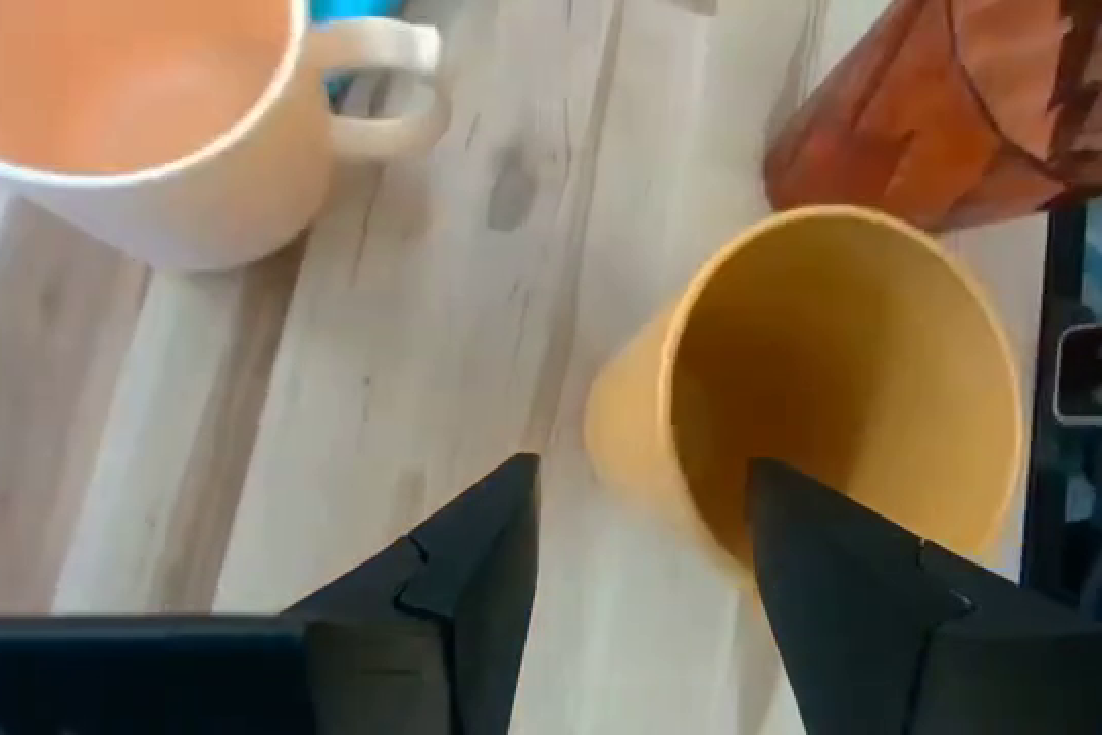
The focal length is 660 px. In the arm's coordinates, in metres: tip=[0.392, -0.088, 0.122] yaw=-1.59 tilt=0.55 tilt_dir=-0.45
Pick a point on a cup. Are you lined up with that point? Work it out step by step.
Cup: at (137, 109)
Going straight down, the gripper lands at: (530, 480)
Gap right in the image ≈ -0.135 m
Gap up in the image ≈ 0.123 m
Image right, in the arm's axes = (cos(yaw), sin(yaw)) = (cos(-1.59), sin(-1.59)) = (-0.019, -1.000)
Image up, in the arm's axes = (-sin(yaw), cos(yaw)) = (1.000, -0.019)
Move = gap right · image right + gap up · image up = -0.135 · (-0.019, -1.000) + 0.123 · (1.000, -0.019) = (0.126, 0.133) m
New position = tip + move = (0.392, -0.088) + (0.126, 0.133) = (0.518, 0.045) m
Distance to move = √(0.126² + 0.133²) = 0.183 m
Lined up (within 0.02 m)? 0.183 ≥ 0.02, so no
